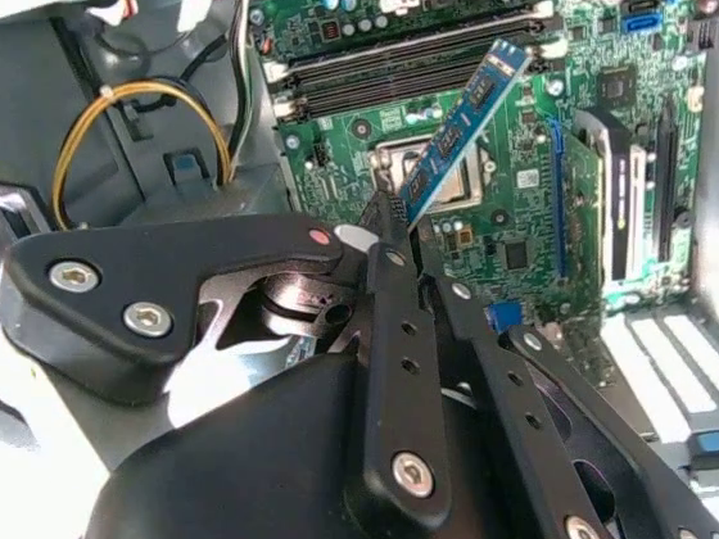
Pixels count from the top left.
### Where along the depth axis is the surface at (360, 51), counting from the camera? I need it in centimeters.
Somewhere near 26.8 cm.

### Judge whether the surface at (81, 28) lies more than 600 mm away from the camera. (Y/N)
N.

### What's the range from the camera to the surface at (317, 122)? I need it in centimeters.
That's 30.6 cm.

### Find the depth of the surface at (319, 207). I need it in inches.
Close to 13.2 in.

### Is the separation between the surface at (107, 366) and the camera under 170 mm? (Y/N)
Y.

